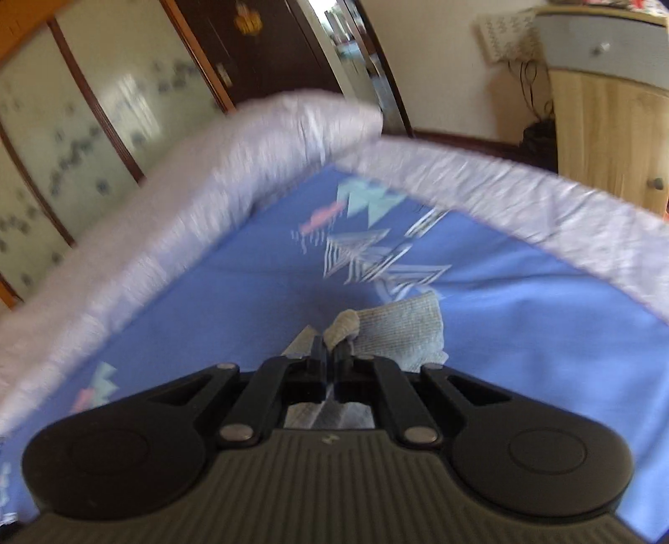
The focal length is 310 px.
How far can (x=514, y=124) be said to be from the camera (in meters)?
1.054

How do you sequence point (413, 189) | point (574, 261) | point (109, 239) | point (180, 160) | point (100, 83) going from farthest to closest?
point (100, 83), point (180, 160), point (109, 239), point (413, 189), point (574, 261)

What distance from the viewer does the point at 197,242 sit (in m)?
0.562

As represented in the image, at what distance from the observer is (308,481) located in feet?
0.147

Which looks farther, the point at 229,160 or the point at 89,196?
the point at 89,196

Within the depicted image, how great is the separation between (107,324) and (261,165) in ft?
1.504

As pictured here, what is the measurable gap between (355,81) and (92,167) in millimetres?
2066

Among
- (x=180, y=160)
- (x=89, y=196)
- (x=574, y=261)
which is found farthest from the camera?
(x=89, y=196)

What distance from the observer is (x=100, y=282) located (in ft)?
1.837

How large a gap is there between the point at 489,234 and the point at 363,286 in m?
0.152

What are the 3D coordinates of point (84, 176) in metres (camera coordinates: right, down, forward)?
(-1.460, -0.559, 1.390)

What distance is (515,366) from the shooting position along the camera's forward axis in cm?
20.3

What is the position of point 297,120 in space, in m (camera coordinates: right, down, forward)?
(-0.065, -0.311, 0.598)

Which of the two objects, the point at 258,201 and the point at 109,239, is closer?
the point at 258,201

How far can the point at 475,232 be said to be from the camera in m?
0.321

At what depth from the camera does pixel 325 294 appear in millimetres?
360

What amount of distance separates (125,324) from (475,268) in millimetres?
622

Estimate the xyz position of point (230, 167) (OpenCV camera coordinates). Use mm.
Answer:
(-190, -199, 566)

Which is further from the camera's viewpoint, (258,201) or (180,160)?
(180,160)

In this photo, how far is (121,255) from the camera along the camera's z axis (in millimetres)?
597

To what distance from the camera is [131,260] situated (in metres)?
0.540

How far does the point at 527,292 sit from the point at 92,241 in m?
1.251

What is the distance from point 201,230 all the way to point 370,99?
2.369 m
